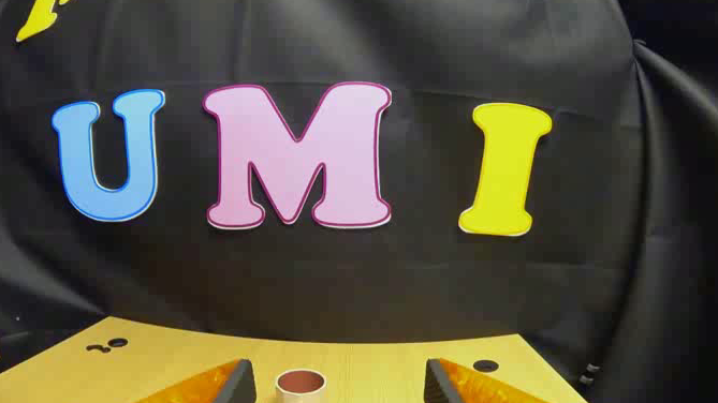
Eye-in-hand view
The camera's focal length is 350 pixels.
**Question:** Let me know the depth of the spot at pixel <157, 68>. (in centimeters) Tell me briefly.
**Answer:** Roughly 56.0 centimetres.

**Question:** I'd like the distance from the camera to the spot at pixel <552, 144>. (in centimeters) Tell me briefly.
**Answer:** 62.4 centimetres, roughly.

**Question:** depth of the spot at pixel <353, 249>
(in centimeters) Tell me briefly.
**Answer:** Somewhere near 66.3 centimetres.

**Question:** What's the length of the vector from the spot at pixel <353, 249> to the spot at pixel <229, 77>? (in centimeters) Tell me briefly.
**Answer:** Approximately 44.7 centimetres.

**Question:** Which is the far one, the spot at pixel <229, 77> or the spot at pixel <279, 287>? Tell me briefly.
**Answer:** Looks like the spot at pixel <279, 287>.

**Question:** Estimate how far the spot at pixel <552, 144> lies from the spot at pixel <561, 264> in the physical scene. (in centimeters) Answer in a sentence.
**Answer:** It comes to 30.6 centimetres.

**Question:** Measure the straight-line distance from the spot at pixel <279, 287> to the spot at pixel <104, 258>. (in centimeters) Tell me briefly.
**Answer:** Roughly 45.0 centimetres.

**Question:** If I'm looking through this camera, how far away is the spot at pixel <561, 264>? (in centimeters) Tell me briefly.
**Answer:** Maybe 67.9 centimetres.

